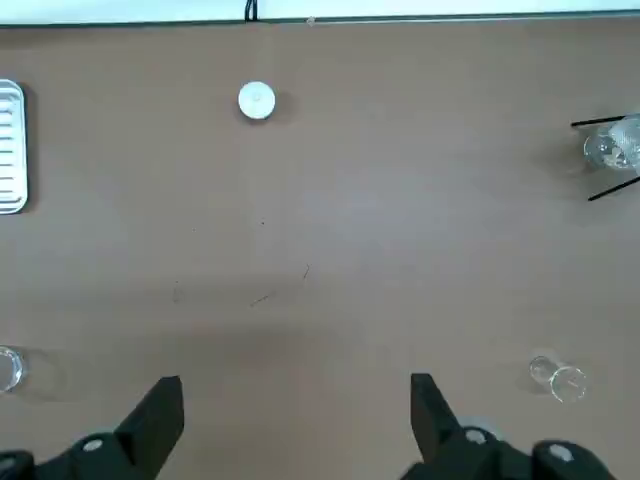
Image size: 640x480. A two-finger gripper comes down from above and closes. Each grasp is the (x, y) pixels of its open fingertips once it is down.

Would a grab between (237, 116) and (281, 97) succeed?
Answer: Yes

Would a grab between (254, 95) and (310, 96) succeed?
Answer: No

